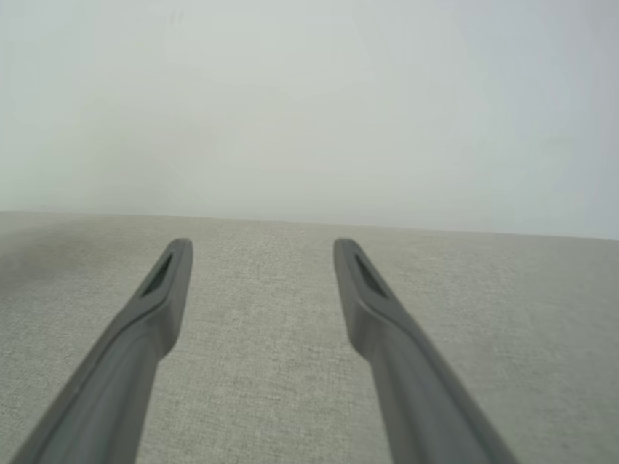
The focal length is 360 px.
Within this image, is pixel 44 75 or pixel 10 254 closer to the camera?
pixel 10 254

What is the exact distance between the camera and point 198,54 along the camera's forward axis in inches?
20.15

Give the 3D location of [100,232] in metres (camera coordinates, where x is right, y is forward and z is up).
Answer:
(-0.262, 0.414, 0.000)

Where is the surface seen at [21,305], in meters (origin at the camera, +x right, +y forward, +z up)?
(-0.255, 0.281, -0.066)

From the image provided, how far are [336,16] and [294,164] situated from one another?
8.30 inches

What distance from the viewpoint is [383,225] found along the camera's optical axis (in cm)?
60.4

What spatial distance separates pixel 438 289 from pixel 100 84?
589mm

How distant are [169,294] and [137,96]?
0.579 m

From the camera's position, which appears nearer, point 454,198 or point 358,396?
point 358,396

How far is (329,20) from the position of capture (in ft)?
1.570

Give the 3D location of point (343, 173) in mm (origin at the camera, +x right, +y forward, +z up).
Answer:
(52, 573, 92)

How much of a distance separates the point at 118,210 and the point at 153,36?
1.067ft

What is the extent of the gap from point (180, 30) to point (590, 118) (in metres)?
0.576

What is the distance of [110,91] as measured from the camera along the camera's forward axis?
54.9cm

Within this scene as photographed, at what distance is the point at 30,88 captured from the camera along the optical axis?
1.832 feet

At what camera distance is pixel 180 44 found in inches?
19.97

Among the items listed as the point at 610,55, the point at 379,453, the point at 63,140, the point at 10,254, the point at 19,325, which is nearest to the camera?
the point at 379,453

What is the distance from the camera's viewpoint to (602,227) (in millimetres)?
568

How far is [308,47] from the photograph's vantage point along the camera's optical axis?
1.627ft

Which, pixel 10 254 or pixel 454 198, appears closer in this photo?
pixel 10 254

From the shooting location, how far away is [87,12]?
1.624 ft

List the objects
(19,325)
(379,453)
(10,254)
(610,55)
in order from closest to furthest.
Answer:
1. (379,453)
2. (19,325)
3. (10,254)
4. (610,55)

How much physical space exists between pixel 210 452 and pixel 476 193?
516 millimetres
